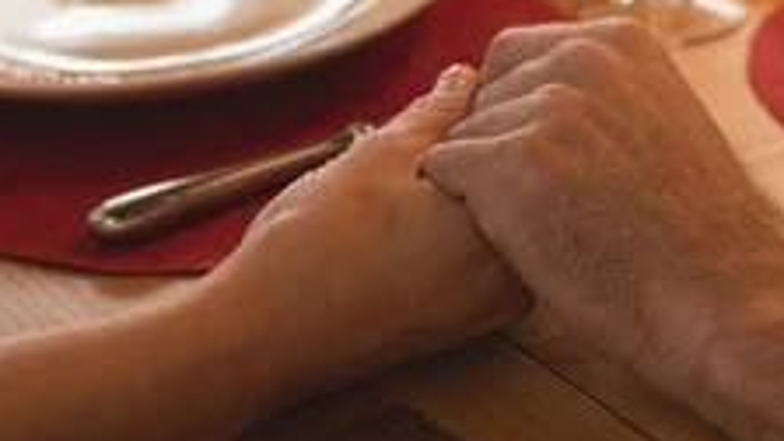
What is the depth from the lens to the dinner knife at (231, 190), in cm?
82.2
